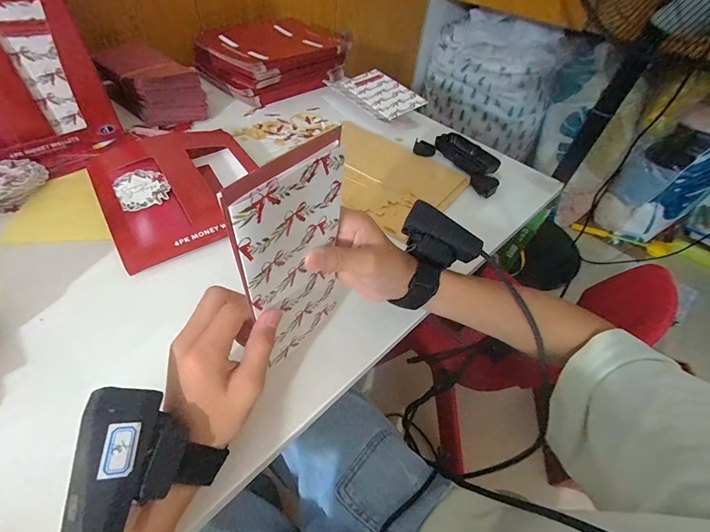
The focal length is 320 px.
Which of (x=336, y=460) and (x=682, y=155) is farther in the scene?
(x=682, y=155)

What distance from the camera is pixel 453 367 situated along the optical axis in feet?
2.027

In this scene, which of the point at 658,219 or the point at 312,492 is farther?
the point at 658,219

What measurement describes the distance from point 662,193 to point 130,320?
165.1cm

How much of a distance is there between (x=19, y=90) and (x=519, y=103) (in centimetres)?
133.6

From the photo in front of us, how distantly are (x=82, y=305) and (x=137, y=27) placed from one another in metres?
0.608

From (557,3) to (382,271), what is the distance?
1097mm

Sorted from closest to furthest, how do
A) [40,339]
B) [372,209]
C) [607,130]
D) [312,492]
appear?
[40,339] < [312,492] < [372,209] < [607,130]

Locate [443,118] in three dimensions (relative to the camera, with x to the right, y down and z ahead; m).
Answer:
(0.361, -0.603, 1.329)

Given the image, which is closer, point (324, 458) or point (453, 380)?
point (324, 458)

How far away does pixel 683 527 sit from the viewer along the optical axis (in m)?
0.172

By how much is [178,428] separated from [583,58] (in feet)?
4.263

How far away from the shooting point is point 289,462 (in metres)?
0.366

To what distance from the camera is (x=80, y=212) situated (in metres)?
0.379

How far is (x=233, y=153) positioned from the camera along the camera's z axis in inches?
18.61

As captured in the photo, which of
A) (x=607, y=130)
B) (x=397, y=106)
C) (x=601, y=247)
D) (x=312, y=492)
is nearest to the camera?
(x=312, y=492)

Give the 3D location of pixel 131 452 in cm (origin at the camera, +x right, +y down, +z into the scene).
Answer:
(-11.5, 9.6, 16.7)

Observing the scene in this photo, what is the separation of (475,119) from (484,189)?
96.5 centimetres

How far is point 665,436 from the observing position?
0.662ft

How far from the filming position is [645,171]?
110.2 centimetres

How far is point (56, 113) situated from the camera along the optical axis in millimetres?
434

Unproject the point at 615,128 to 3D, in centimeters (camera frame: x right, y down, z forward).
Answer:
(89.1, -46.8, 110.8)

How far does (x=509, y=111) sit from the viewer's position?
3.958 ft
